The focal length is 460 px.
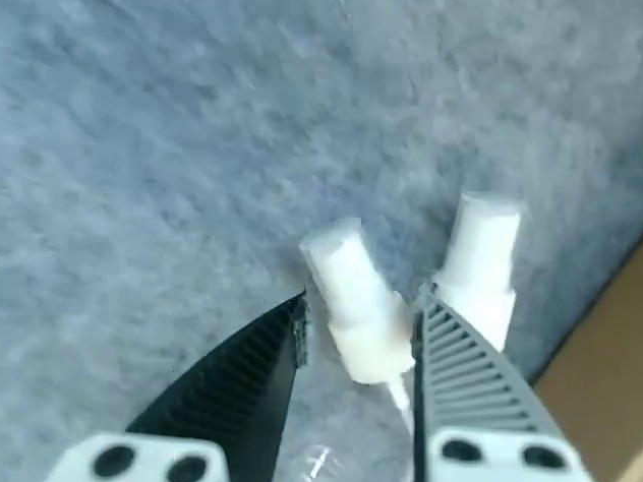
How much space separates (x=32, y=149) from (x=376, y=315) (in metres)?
0.098

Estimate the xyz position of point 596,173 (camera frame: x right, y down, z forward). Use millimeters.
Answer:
(79, -19, 132)

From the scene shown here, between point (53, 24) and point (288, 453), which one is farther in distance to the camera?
point (288, 453)

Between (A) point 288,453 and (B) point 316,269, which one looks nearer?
(B) point 316,269

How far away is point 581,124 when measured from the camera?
128 mm

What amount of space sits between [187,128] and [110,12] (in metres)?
0.032

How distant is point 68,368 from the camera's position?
5.21 inches

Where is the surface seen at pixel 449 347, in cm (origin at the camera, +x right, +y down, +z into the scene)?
(2.8, 2.4, 10.3)

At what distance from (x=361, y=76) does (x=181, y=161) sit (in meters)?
0.052

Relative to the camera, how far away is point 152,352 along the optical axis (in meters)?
0.133

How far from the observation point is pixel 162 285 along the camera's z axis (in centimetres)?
12.9

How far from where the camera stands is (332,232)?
12.5 cm

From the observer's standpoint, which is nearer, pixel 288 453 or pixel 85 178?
pixel 85 178

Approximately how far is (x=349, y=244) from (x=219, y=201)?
38mm

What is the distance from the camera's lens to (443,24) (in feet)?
0.390

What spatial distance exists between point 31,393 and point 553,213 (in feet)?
0.526

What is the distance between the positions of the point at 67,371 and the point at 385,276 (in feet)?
0.314

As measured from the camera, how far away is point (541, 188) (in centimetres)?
13.2

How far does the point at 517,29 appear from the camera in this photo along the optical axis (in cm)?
12.1

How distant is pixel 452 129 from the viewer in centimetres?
12.5

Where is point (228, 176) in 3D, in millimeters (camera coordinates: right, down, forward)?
(-25, -17, 123)
